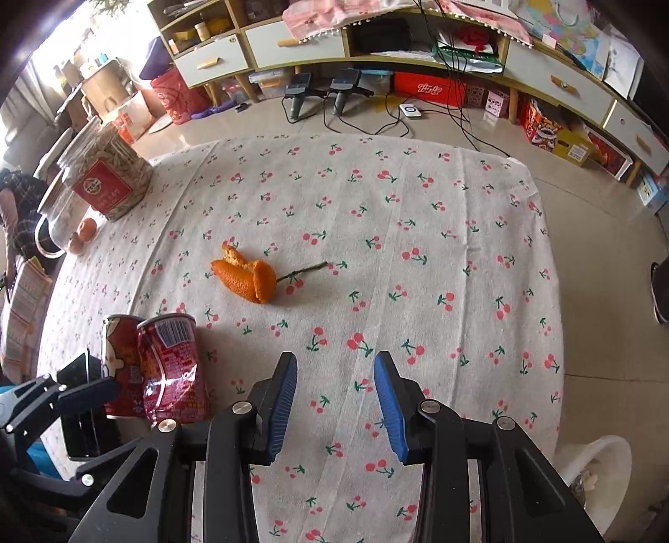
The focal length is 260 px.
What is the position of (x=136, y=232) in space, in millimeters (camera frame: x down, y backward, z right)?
(-76, -240, -245)

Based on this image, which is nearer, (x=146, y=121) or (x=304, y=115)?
(x=304, y=115)

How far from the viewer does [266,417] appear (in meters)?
0.074

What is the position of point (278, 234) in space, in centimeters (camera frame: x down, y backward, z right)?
(-4.8, -20.5, -4.8)

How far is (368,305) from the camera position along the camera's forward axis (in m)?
0.174

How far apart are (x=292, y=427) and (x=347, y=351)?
0.208 feet

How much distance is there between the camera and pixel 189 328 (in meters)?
0.161

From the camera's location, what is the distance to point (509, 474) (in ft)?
0.144

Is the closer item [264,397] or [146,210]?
[264,397]

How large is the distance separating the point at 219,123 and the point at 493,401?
1.281 meters

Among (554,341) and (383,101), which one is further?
(383,101)

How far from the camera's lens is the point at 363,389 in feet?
0.511

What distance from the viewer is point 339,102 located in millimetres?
706

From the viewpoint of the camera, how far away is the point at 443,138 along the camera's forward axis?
652 mm

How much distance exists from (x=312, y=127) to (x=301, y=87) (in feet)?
0.599

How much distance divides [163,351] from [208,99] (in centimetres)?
143.0

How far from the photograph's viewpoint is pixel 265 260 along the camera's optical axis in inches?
7.84
